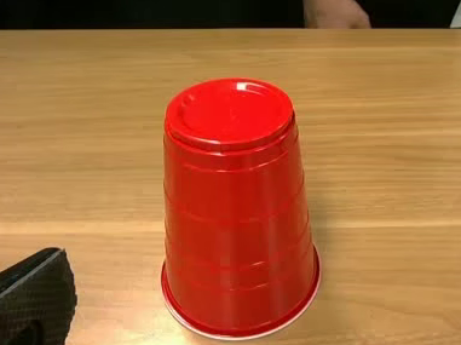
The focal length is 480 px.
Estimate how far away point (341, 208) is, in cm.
33.1
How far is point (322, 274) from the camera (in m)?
0.283
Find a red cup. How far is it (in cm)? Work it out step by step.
Position in the image: (241, 272)
Endpoints: (240, 79), (240, 338)
Span in the image = 338 − 79 = 259 px
Physical span ≈ 13.5 cm
Depth = focal length × physical span / span in the image = 480 × 13.5 / 259 = 25.0 cm
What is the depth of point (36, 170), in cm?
36.3
